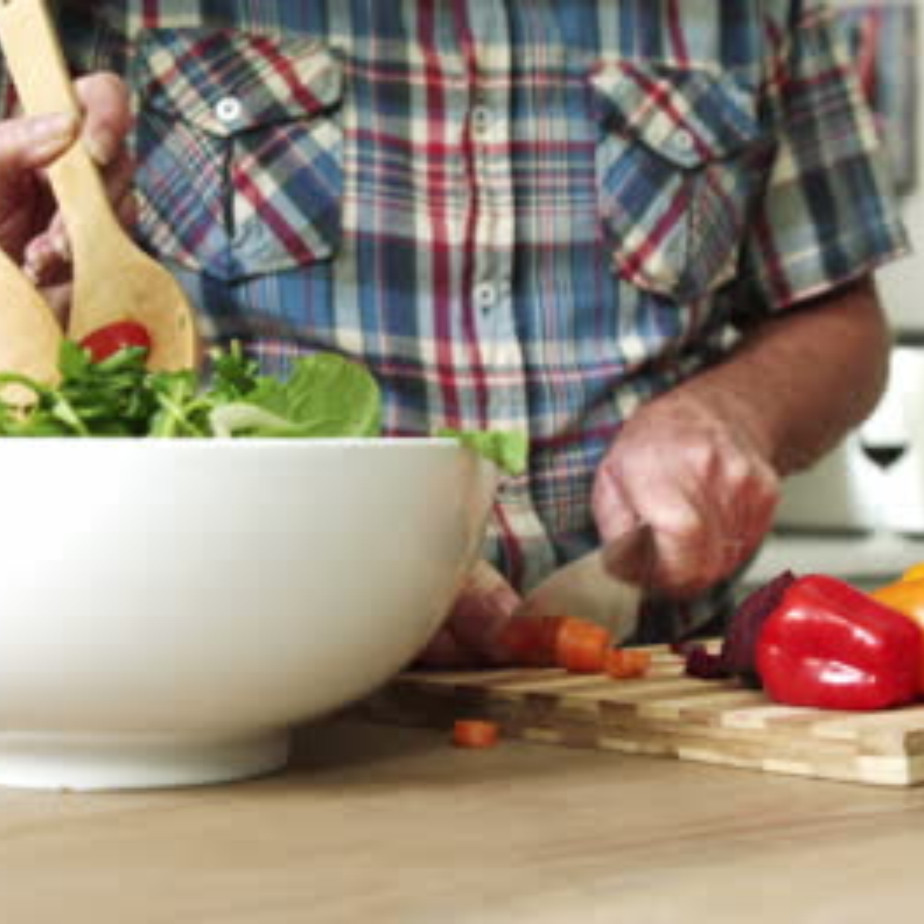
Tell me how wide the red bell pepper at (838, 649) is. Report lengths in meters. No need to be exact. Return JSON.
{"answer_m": 0.06}
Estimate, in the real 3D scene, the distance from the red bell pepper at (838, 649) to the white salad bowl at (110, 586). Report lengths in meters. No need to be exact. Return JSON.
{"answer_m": 0.30}
